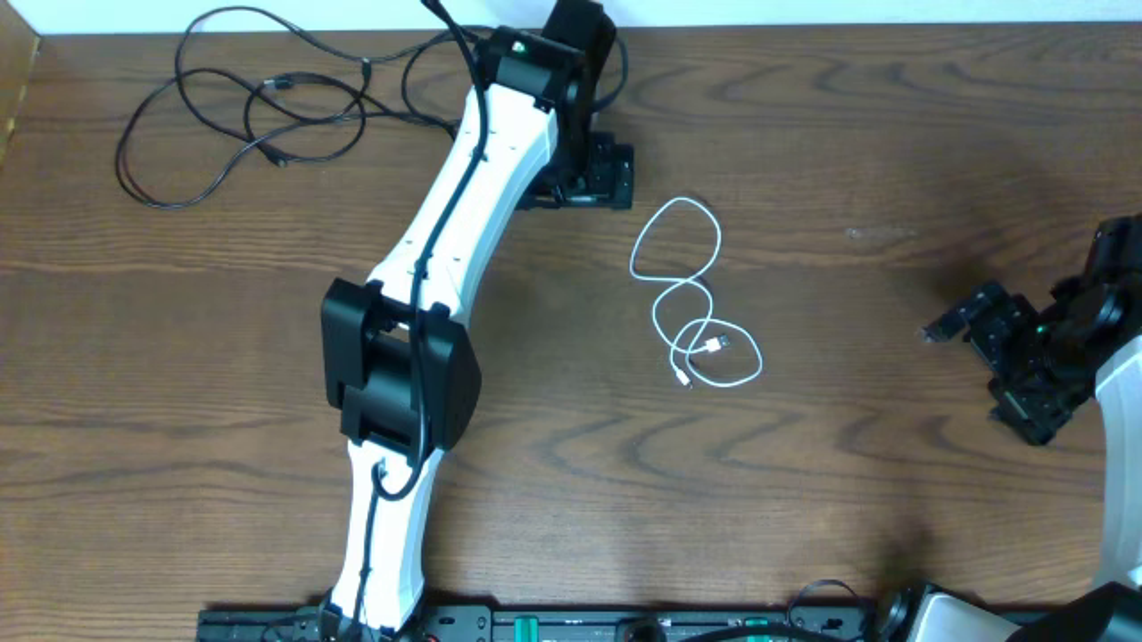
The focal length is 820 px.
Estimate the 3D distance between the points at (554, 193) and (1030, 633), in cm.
50.0
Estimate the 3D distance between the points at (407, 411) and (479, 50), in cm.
27.0
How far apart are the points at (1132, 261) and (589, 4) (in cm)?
44.7
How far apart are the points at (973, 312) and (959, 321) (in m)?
0.014
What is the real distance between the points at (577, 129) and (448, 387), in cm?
23.7
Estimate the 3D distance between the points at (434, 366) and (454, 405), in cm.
5.5
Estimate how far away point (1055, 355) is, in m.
0.622
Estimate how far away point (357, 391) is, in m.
0.548
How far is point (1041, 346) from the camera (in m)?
0.639
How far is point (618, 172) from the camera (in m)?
0.773
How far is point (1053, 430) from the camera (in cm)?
70.6
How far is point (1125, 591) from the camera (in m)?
0.400
